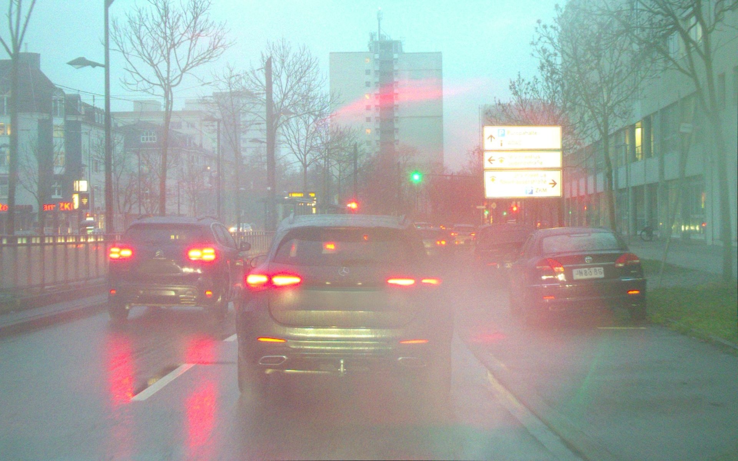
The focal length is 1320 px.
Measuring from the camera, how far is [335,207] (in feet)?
34.3

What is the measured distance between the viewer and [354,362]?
1041cm

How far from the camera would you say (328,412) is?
10.4 m

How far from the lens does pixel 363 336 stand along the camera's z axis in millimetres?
10434

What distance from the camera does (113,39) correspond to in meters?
33.3

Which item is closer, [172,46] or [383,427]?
[383,427]

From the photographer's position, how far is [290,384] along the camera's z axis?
1043 centimetres

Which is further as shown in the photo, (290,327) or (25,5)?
(25,5)

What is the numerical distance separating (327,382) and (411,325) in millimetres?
802

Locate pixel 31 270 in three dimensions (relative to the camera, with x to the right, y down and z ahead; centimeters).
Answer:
(-536, 71, 2105)

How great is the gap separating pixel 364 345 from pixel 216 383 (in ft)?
4.00

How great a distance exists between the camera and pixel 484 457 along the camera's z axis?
33.9ft

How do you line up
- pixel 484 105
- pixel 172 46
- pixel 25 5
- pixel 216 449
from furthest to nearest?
pixel 484 105 → pixel 172 46 → pixel 25 5 → pixel 216 449

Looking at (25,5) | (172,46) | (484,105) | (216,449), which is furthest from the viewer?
(484,105)

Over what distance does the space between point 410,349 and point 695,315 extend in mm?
9117

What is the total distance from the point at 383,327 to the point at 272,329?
0.88m

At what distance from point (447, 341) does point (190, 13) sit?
83.5 ft

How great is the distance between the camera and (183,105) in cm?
3465

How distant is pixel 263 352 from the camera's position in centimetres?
1044

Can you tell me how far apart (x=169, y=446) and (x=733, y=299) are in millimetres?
12502

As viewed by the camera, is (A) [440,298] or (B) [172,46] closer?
(A) [440,298]

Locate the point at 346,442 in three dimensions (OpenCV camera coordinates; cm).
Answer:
(-16, 169, 1033)

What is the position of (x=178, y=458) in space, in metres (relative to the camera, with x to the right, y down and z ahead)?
(-1.48, 1.81, 10.33)
